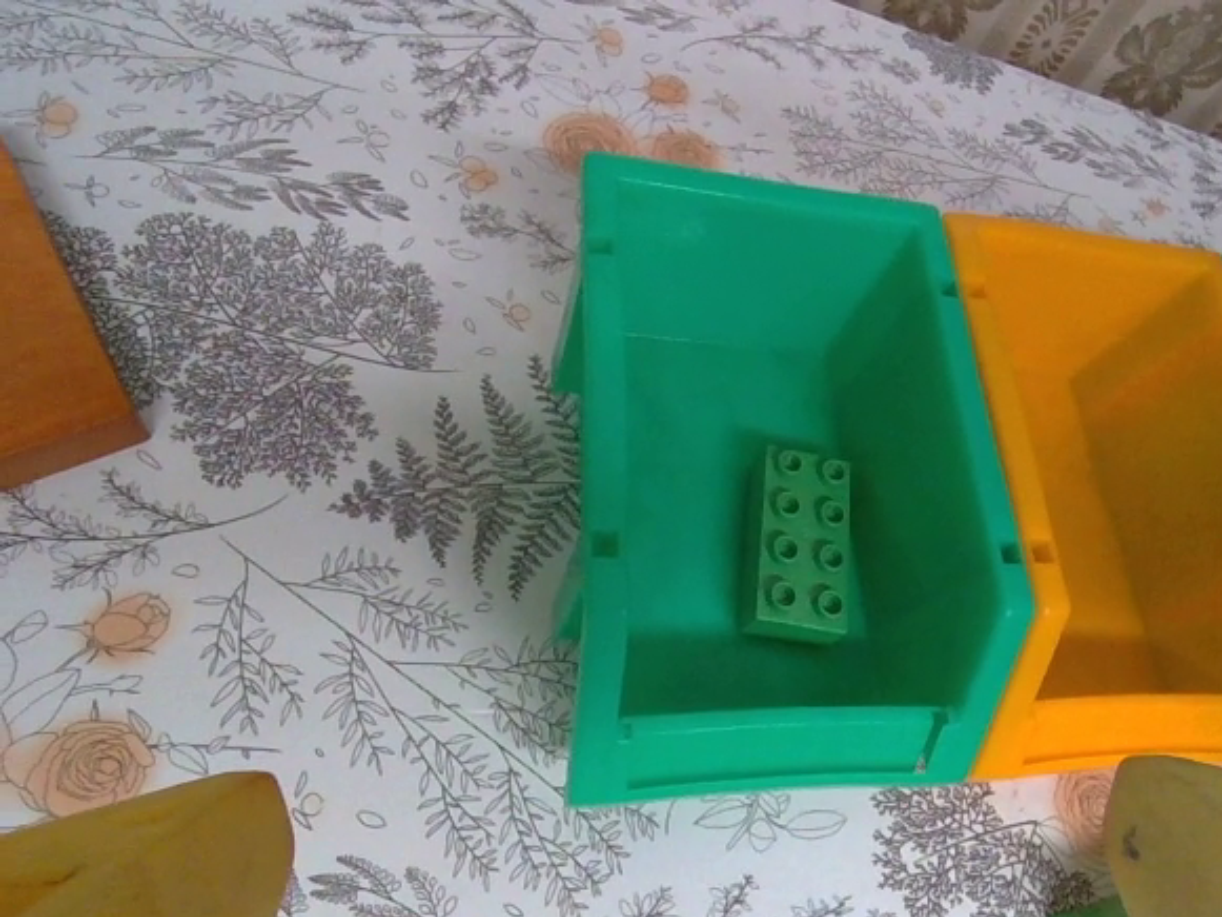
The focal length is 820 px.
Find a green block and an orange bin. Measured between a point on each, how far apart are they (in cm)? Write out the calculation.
Green block: pixel (796, 600), depth ≈ 26.1 cm
Orange bin: pixel (1185, 558), depth ≈ 30.8 cm
Gap across the image ≈ 15.5 cm
Depth gap = 30.8 - 26.1 = 4.7 cm
Straight-line distance = √(gap across the image² + depth gap²) = √(15.5² + 4.7²) = 16.2 cm
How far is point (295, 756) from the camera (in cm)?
23.1
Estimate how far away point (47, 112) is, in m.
0.29
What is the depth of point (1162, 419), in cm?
32.2
